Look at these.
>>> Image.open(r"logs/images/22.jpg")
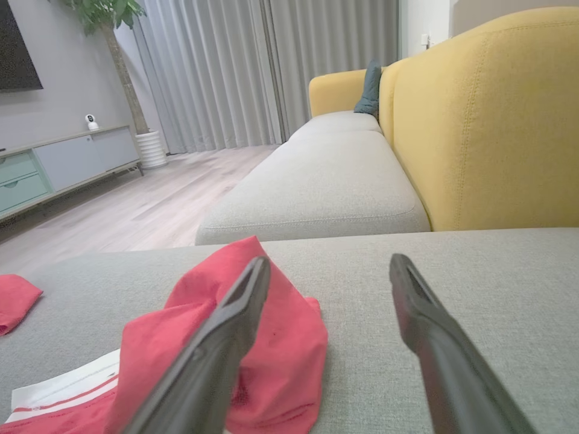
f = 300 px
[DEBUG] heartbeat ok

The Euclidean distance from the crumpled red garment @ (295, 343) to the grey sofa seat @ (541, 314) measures 23.8 cm.
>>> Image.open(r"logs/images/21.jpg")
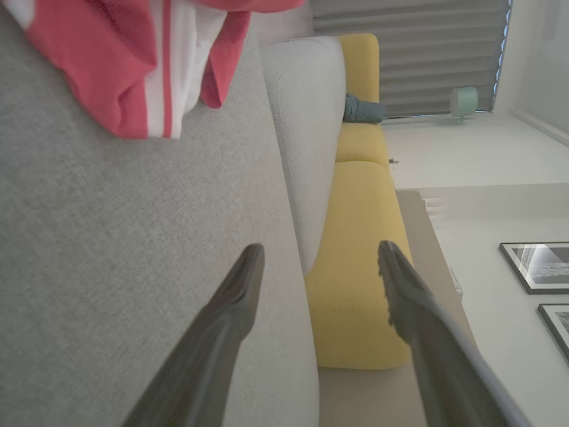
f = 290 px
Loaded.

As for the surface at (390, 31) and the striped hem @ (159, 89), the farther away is the surface at (390, 31).
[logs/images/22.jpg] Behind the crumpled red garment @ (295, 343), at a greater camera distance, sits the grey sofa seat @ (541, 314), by 3.5 cm.
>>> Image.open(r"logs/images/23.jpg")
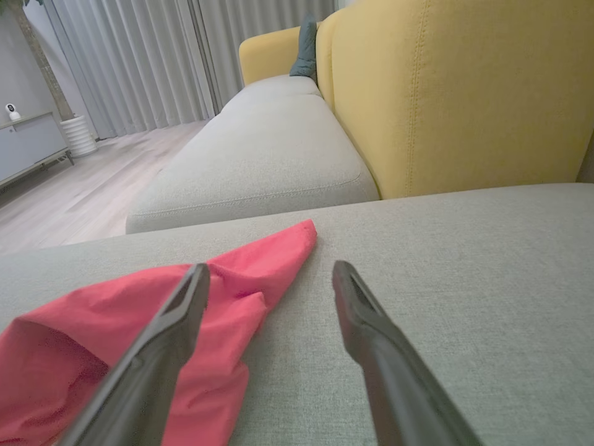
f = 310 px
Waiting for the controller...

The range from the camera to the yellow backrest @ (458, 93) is 47.6 cm.
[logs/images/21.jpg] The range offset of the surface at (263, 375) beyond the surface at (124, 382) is 15.4 cm.
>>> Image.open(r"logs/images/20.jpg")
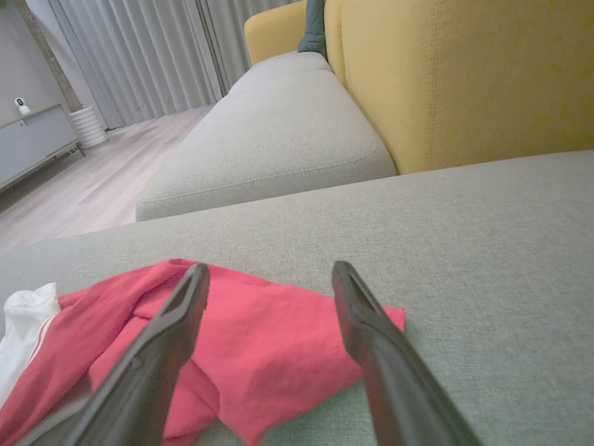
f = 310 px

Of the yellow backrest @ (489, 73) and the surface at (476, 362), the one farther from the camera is the yellow backrest @ (489, 73).
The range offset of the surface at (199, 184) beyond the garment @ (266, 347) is 45.3 cm.
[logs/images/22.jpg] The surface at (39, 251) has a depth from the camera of 174.2 cm.
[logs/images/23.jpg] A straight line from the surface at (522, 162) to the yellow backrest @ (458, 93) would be 16.2 cm long.
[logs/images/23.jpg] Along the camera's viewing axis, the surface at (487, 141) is 50.5 cm out.
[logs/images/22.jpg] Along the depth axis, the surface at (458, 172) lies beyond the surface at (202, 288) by 30.5 cm.
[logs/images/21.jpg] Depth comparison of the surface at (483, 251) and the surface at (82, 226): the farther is the surface at (483, 251).
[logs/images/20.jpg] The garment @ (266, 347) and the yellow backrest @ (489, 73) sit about 47.7 cm from each other.
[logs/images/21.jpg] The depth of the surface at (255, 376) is 28.4 cm.
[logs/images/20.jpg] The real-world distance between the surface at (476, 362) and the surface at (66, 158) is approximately 375.9 cm.
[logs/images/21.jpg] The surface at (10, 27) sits 10.9 cm from the camera.
